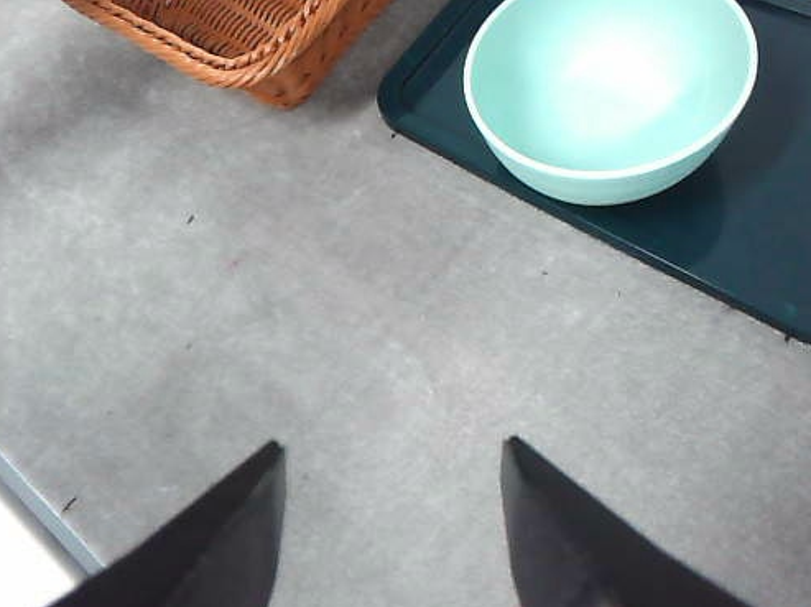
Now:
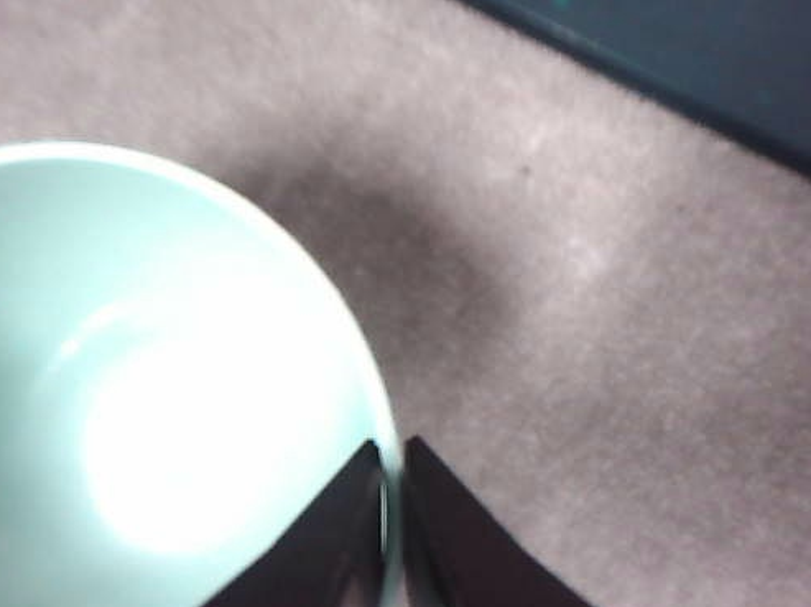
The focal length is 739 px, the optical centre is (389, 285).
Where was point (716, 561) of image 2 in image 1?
[629, 457]
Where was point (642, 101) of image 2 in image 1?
[602, 244]
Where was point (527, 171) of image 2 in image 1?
[545, 273]
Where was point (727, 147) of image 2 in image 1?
[642, 266]
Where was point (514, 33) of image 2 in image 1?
[542, 212]
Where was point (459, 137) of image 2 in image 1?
[513, 256]
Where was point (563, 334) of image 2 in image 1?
[558, 348]
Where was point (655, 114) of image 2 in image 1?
[608, 250]
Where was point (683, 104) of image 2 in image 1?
[620, 245]
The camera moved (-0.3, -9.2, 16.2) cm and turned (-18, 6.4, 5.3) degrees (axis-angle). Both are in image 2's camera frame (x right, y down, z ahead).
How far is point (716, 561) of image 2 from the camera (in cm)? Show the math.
In image 1: (629, 457)
Lens distortion: small
Without the rotation = (629, 457) rotated by (18, -6.4, -5.3) degrees = (540, 202)
Shift in y = 202 - 561 = -359 px
Pixels from centre = 202 - 285 = -83 px
Depth = (focal length * move down - pixels from centre * move ahead) / shift = (739 * (-9.2) - (-83) * 16.2) / (-359) = (-6798.8 - (-1344.6)) / (-359) = -5454.2 / (-359) = 15.2 cm
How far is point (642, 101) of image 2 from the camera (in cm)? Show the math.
In image 1: (602, 244)
Lens distortion: small
Without the rotation = (602, 244) rotated by (18, -6.4, -5.3) degrees = (511, -14)
Shift in x = 511 - 642 = -131 px
Pixels from centre = 511 - 389 = 122 px
Depth = (focal length * move right - pixels from centre * move ahead) / shift = (739 * (-0.3) - 122 * 16.2) / (-131) = (-221.7 - 1976.4) / (-131) = -2198.1 / (-131) = 16.8 cm
